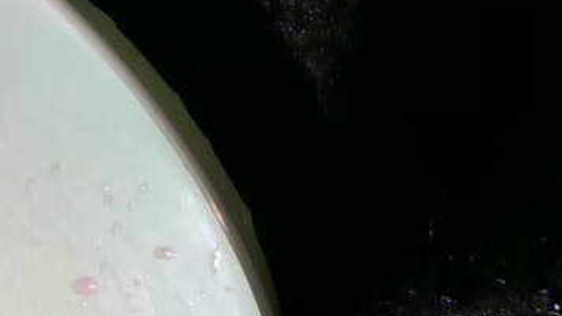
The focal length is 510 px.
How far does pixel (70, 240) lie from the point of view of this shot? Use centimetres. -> 9.5
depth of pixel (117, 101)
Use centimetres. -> 8.3
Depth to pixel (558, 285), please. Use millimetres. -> 82
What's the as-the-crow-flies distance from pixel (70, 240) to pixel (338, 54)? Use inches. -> 2.4
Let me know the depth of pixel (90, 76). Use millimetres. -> 83
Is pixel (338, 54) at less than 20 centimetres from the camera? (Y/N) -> Y.
